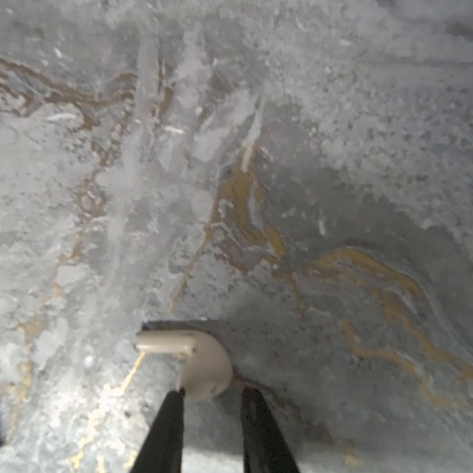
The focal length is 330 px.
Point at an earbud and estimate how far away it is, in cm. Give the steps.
Location: (207, 366)
Opposite edges: (161, 330), (223, 390)
Size in the image = √((223 - 161)² + (390 - 330)²) = 86 px
Real size ≈ 2.7 cm
Distance = focal length · real size / size in the image = 330 · 2.7 / 86 = 10.4 cm
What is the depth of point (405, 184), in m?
0.102
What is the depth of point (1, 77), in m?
0.113
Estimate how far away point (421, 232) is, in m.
0.102
